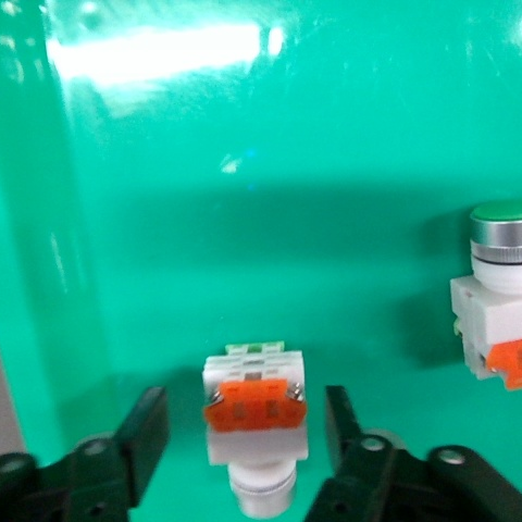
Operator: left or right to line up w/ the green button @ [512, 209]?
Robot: It's right for the green button @ [512, 209].
